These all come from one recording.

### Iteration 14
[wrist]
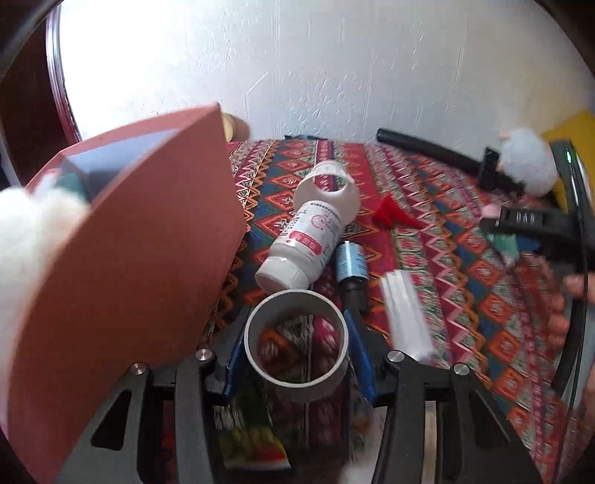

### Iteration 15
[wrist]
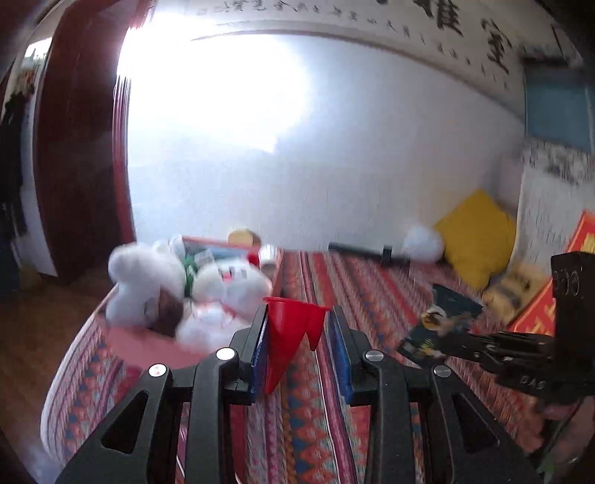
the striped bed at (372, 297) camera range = 23.5 in
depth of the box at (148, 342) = 10.7 in
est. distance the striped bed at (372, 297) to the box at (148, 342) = 21.1 in
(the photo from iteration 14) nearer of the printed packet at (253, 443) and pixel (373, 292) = the printed packet at (253, 443)
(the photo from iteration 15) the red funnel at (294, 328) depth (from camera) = 4.0 in
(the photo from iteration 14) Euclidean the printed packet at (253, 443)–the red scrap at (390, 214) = 8.5 in
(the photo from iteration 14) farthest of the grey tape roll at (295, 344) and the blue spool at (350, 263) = the blue spool
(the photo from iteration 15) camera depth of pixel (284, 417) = 11.6 in
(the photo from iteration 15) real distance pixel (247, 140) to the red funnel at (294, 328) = 29.0 in
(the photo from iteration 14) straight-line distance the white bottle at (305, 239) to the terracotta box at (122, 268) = 4.4 in
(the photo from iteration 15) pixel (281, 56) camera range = 21.9 in
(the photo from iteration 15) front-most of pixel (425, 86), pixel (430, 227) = pixel (425, 86)
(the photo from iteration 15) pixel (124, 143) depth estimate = 25.2 in
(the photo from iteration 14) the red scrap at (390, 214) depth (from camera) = 8.1 in
